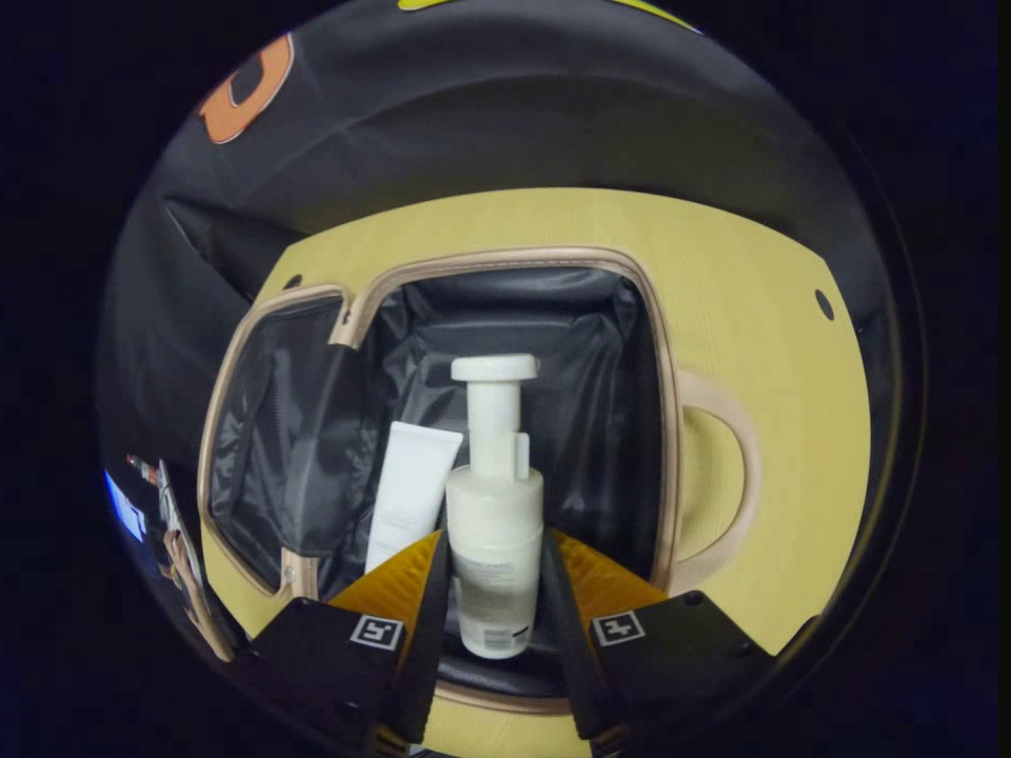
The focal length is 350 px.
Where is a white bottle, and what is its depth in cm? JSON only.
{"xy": [495, 487], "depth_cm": 11.3}
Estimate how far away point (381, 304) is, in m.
0.281
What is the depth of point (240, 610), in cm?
28.0
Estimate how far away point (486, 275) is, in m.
0.255
